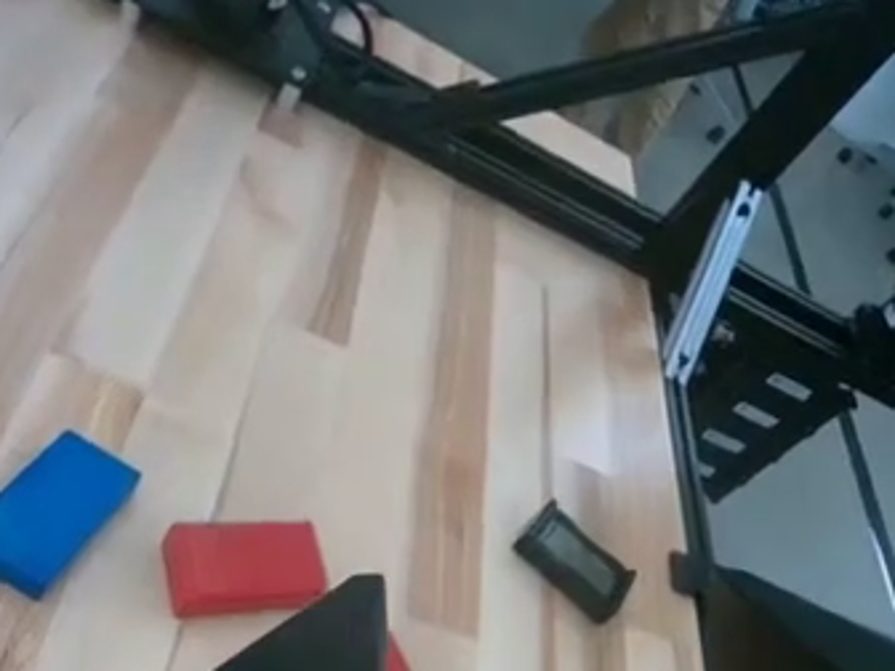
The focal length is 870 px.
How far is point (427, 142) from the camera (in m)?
0.617
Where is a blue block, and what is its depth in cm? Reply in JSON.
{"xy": [51, 512], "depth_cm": 32.0}
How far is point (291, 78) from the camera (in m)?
0.566
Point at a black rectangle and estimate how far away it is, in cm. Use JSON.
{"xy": [574, 557], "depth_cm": 45.1}
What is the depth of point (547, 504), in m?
0.466
